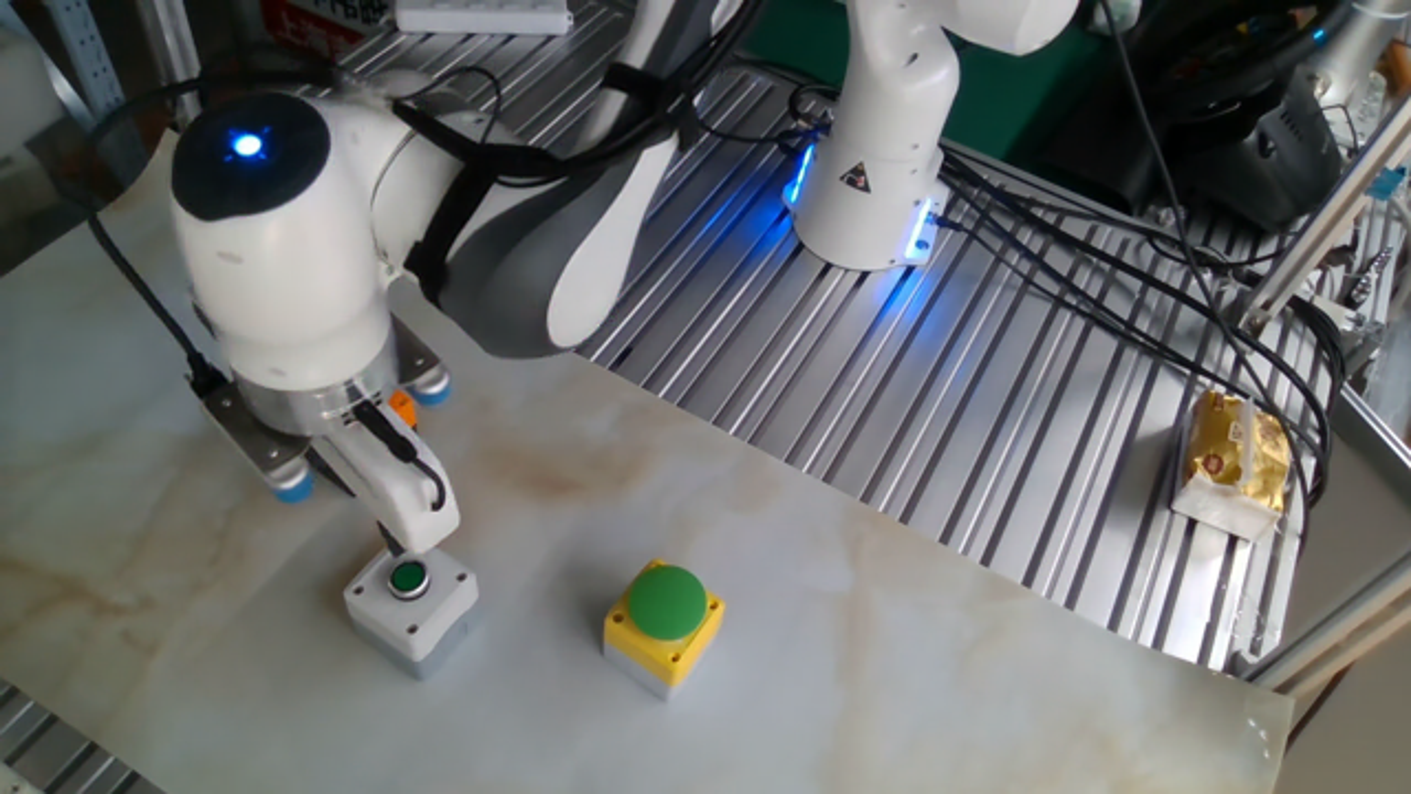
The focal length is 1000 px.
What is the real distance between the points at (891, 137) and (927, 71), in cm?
7.2
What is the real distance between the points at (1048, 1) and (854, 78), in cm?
20.9
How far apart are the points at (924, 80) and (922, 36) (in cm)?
4.5
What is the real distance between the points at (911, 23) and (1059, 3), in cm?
15.8
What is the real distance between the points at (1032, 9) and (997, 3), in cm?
2.9
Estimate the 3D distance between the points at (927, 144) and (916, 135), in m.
0.026
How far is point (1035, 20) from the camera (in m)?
0.838
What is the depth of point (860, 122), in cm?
100.1
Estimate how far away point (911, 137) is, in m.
0.999
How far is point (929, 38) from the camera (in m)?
0.965
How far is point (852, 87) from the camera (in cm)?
99.2
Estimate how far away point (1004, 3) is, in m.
0.832
